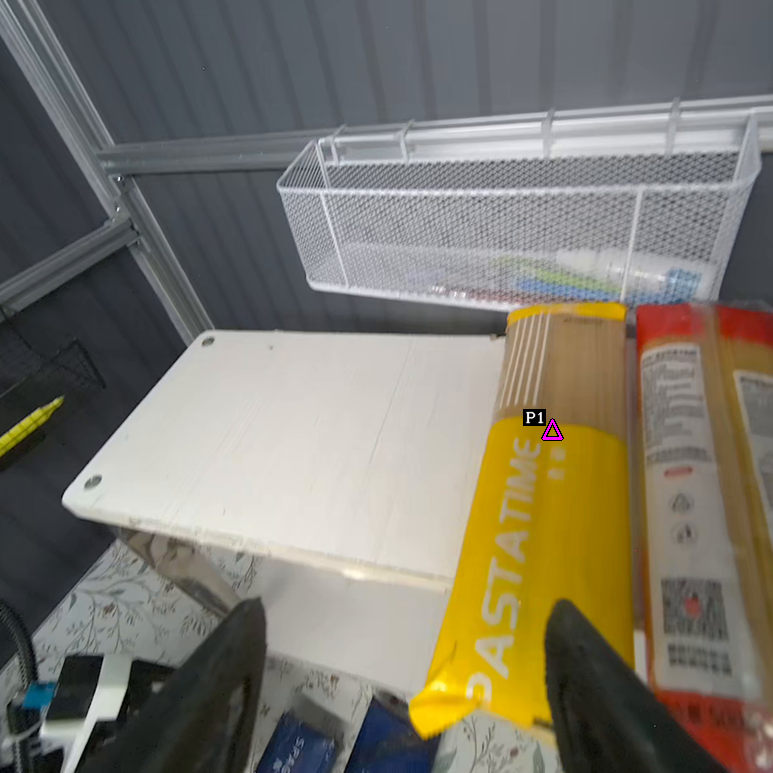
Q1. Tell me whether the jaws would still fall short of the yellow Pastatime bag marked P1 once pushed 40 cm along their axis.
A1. No

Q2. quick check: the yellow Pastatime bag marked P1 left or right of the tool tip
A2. Right

